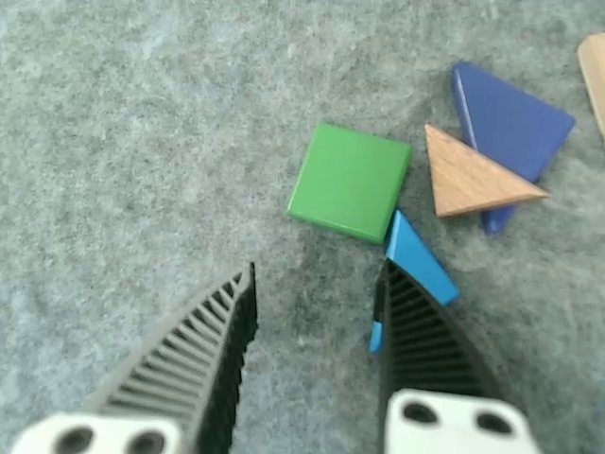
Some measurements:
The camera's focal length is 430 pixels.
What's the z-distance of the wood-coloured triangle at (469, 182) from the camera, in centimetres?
Around 12.7 centimetres
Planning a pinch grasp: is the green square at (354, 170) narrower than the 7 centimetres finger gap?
Yes
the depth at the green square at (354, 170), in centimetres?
Around 13.6 centimetres
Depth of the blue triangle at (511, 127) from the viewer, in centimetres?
Around 13.6 centimetres
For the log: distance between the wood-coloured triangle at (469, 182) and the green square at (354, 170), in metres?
Around 0.034 metres
